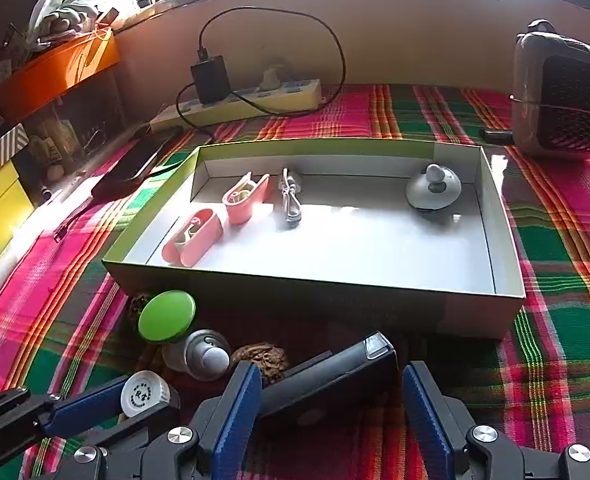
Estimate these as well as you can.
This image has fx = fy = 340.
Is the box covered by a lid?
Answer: No, it's open.
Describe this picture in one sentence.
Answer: A shallow open box with a few small pink, metallic and white items in it sits on a colorful plaid tablecloth, with various small objects, cables and dark gripper parts around it.
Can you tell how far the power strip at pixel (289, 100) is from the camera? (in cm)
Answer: 42.0
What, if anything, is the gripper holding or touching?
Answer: It appears to have a dark, elongated object between its blue-padded fingers, though a firm grip isn't clear.
